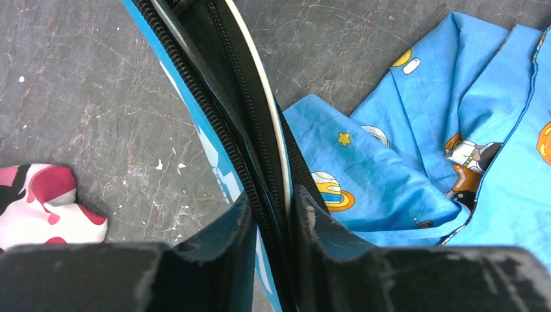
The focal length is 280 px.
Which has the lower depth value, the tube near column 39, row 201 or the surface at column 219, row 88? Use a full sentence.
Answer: In the comparison between the tube near column 39, row 201 and the surface at column 219, row 88, the closer to the camera is the surface at column 219, row 88.
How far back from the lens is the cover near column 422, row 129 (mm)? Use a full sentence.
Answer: Relative to the camera, the cover near column 422, row 129 sits at a depth of 236 mm.
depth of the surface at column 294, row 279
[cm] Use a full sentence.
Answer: From the viewpoint of this photo, the surface at column 294, row 279 is 12.1 cm away.
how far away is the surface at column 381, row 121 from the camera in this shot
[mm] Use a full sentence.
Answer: The surface at column 381, row 121 lies at roughly 245 mm from the camera.
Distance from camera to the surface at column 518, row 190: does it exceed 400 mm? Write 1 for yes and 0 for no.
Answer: 0
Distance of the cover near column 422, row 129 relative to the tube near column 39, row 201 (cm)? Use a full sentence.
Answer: The actual distance between the tube near column 39, row 201 and the cover near column 422, row 129 is close to 37.8 cm.
